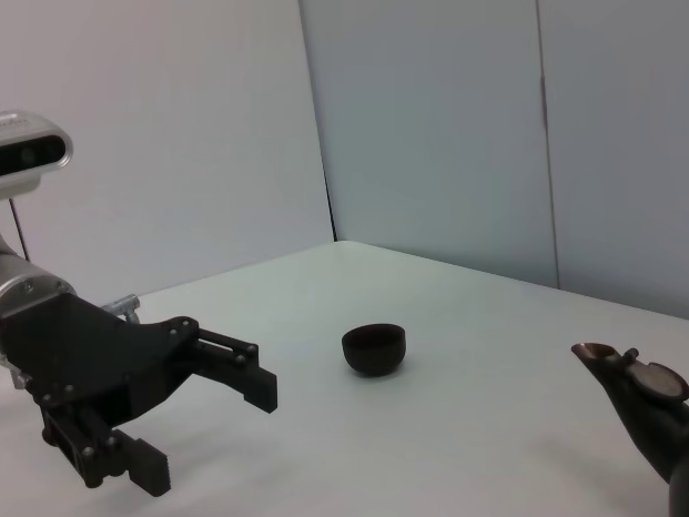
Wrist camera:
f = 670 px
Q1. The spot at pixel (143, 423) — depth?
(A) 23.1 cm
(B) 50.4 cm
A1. B

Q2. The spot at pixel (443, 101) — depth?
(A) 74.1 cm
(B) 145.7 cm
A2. A

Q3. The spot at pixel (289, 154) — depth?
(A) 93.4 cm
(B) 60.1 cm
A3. A

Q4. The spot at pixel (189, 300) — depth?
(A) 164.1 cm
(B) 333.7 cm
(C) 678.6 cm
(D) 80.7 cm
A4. D

